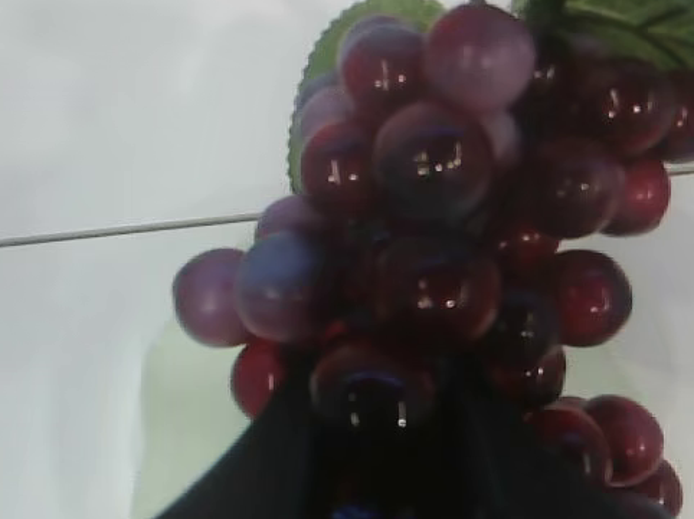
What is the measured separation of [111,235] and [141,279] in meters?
0.03

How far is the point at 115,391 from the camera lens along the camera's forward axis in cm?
36.5

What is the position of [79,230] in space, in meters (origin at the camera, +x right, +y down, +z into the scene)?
(-0.144, -0.016, 0.389)

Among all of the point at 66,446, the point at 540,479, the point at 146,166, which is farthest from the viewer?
the point at 146,166

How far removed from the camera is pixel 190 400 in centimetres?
36.2

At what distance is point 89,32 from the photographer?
0.42m

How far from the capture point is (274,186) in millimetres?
392

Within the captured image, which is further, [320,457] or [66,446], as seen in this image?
[66,446]

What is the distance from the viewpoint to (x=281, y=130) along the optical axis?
400 mm

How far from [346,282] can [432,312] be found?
0.02 metres

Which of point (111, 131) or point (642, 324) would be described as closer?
point (642, 324)

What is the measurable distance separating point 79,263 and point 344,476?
32.4 centimetres

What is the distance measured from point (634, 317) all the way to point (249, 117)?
0.770ft

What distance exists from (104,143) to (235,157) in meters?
0.07

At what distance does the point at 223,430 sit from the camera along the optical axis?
14.06 inches

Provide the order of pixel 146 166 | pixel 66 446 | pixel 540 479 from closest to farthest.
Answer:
pixel 540 479
pixel 66 446
pixel 146 166

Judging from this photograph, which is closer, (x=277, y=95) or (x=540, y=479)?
(x=540, y=479)

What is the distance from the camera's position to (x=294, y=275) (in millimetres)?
99

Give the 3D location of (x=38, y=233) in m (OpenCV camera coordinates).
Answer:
(-0.166, -0.014, 0.389)

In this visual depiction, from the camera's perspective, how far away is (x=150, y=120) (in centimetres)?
40.5

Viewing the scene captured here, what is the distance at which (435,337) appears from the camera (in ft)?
0.30

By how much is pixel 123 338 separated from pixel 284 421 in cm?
29.7

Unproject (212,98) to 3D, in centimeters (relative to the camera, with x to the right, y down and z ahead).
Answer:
(-7.7, -9.3, 40.6)
